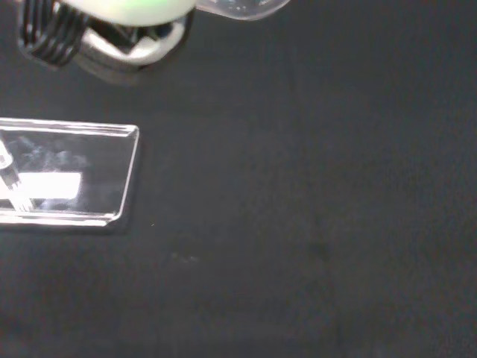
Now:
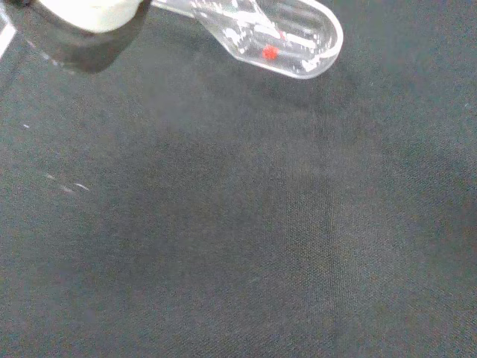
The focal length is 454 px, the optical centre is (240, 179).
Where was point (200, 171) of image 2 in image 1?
[254, 241]
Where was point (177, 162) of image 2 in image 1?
[240, 237]
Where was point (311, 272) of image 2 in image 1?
[324, 295]
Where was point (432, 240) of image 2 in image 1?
[386, 272]
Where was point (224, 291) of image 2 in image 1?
[280, 309]
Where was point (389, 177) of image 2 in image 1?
[359, 238]
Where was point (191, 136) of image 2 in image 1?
[245, 220]
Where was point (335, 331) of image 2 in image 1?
[340, 325]
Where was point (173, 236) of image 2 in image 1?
[246, 281]
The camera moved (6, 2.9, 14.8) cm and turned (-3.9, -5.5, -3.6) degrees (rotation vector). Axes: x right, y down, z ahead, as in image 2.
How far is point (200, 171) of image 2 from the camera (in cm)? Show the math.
Same point in image 1: (254, 241)
Lens distortion: small
With the camera's turn undone = (254, 241) rotated by (3.9, 5.5, 3.6) degrees = (295, 212)
Parallax in x = 295 − 200 = 95 px
Pixels from centre = 295 − 240 = 55 px
Depth = (focal length × move right − pixels from centre × move ahead) ÷ parallax = (454 × 6 − 55 × 14.8) ÷ 95 = (2724 − 814) ÷ 95 = 1910 ÷ 95 = 20.1 cm
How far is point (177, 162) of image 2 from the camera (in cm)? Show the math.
Same point in image 1: (240, 237)
Lens distortion: small
With the camera's turn undone = (240, 237) rotated by (3.9, 5.5, 3.6) degrees = (281, 207)
Parallax in x = 281 − 177 = 104 px
Pixels from centre = 281 − 240 = 41 px
Depth = (focal length × move right − pixels from centre × move ahead) ÷ parallax = (454 × 6 − 41 × 14.8) ÷ 104 = (2724 − 606.8) ÷ 104 = 2117.2 ÷ 104 = 20.4 cm
